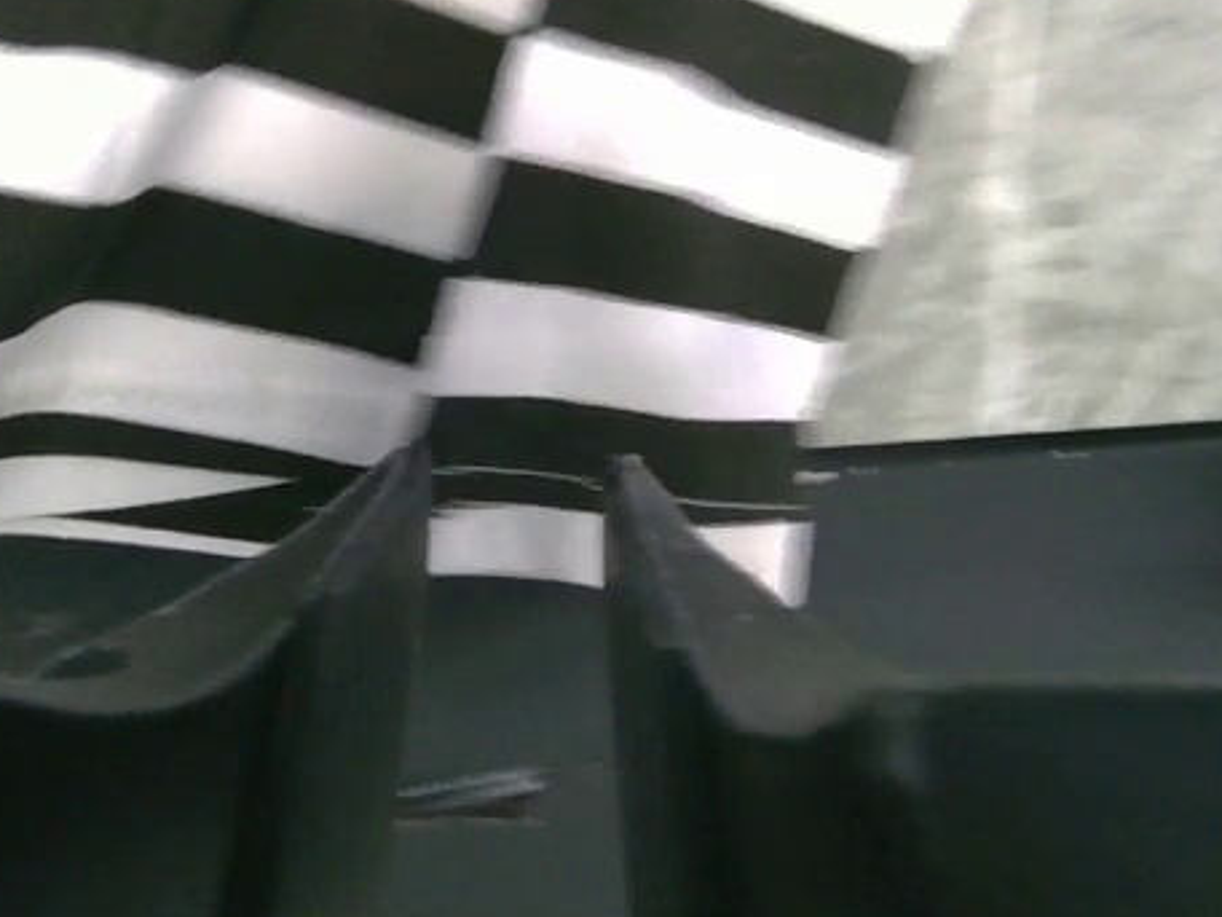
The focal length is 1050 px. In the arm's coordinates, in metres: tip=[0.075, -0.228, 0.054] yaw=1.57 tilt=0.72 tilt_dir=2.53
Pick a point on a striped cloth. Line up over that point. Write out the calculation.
Striped cloth: pixel (272, 92)
Where the gripper would land: (414, 382)
Error right in the image ≈ -0.022 m
Error up in the image ≈ 0.051 m
Image right, in the arm's axes = (cos(yaw), sin(yaw)) = (cos(1.57), sin(1.57)) = (0.001, 1.000)
Image up, in the arm's axes = (-sin(yaw), cos(yaw)) = (-1.000, 0.001)
Move = error right × image right + error up × image up = -0.022 × (0.001, 1.000) + 0.051 × (-1.000, 0.001) = (-0.051, -0.022) m
Goal = tip + move = (0.075, -0.228) + (-0.051, -0.022) = (0.024, -0.250) m
Length of the move = √((-0.051)² + (-0.022)²) = 0.056 m
Lined up before the move (within 0.02 m)? 0.056 ≥ 0.02, so no
